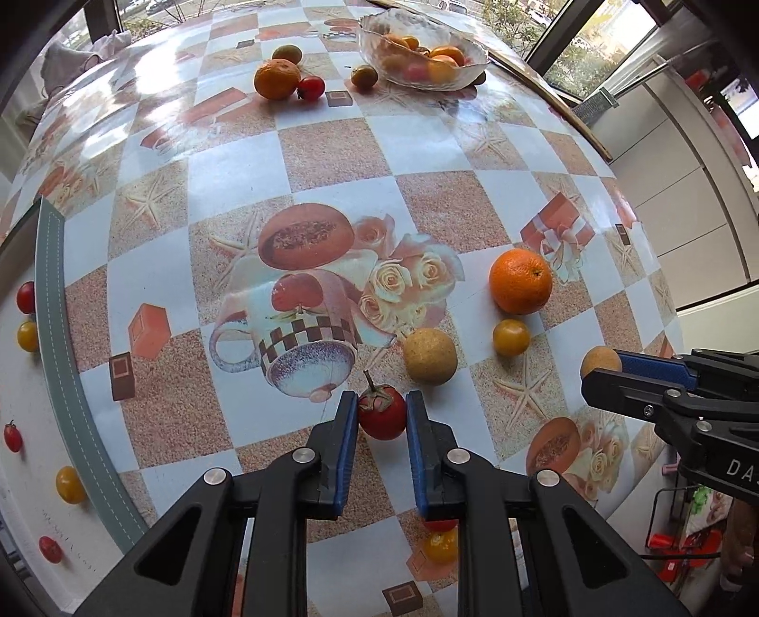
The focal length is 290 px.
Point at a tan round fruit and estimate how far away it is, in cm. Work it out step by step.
Pixel: (430, 359)
Opposite edges: (430, 328), (430, 384)
Apparent size = 384 - 328 = 56 px
True size ~ 2.6 cm
Depth = focal length * true size / apparent size = 290 * 2.6 / 56 = 13.5 cm
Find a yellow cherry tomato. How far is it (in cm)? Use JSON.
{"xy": [441, 547], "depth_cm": 11.7}
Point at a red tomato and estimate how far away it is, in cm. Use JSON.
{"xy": [312, 86], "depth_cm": 16.2}
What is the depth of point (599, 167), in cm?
24.7
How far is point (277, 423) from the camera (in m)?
0.131
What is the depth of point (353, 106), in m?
0.183
